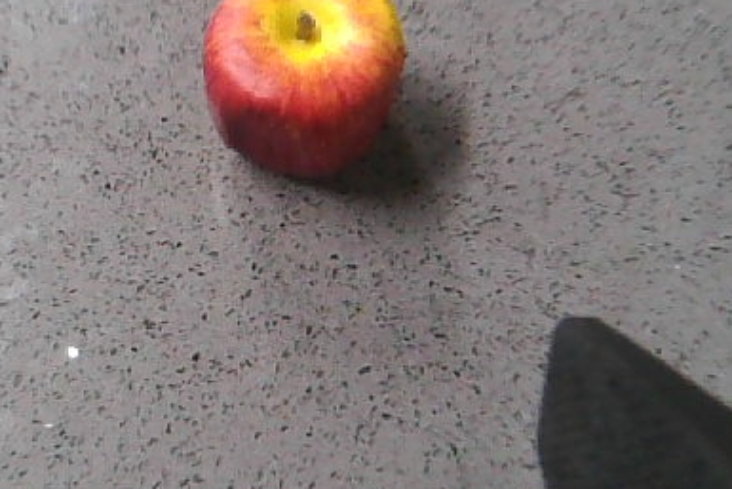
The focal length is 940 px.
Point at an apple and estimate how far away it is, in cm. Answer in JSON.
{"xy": [305, 39], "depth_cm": 30.4}
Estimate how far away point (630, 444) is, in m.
0.096
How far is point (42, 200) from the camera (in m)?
0.343
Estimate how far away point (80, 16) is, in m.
0.383
